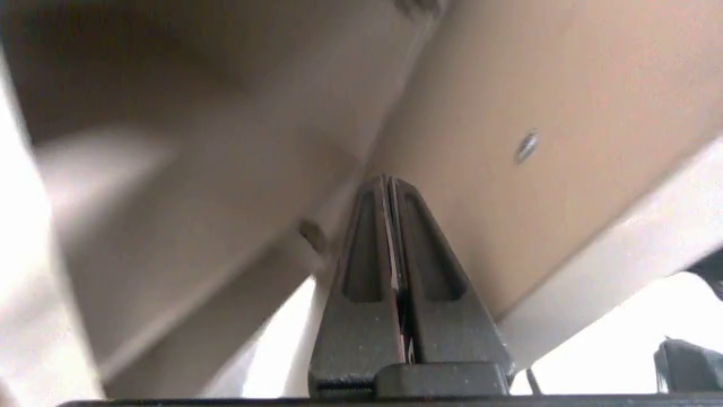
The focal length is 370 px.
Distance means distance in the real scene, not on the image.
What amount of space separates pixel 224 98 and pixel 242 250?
249mm

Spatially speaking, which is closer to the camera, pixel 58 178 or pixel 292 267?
pixel 58 178

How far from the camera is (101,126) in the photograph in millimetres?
396

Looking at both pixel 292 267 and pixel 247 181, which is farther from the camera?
pixel 292 267

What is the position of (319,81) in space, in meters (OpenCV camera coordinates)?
(-0.054, -0.164, 0.481)

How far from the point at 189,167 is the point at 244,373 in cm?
39.2

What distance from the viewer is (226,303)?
1.935 ft

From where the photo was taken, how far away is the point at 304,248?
0.653 metres

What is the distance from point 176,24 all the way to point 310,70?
0.232 metres

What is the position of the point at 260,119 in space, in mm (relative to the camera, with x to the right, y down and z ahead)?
(-138, -122, 508)

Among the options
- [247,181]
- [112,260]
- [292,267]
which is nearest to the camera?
[112,260]

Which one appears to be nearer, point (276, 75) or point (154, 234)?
point (154, 234)

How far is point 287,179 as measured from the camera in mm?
455

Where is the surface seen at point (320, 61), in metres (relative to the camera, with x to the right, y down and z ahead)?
(-0.050, -0.184, 0.465)

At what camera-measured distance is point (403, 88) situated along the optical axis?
42.5 centimetres

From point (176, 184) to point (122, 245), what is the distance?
0.089 meters

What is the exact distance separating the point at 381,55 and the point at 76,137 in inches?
13.19

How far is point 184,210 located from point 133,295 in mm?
99

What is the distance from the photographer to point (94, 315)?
272mm

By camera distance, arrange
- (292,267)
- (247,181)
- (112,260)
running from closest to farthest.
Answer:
(112,260), (247,181), (292,267)

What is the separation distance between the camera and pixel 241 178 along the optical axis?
42.5cm

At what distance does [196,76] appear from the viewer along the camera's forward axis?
0.514 meters

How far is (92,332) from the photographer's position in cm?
26.5
